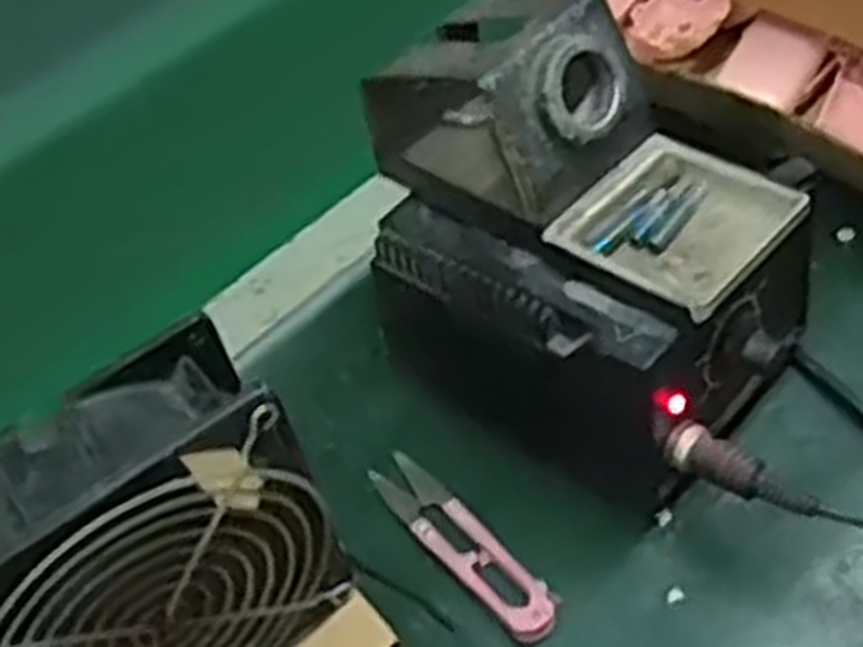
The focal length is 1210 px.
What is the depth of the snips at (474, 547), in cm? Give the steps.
Endpoints: (374, 469), (541, 641)
Actual size ≈ 9.5 cm
Apparent size = √((541 − 374)² + (641 − 469)²) = 240 px
Distance from the camera = focal length × actual size / apparent size = 1210 × 9.5 / 240 = 47.9 cm
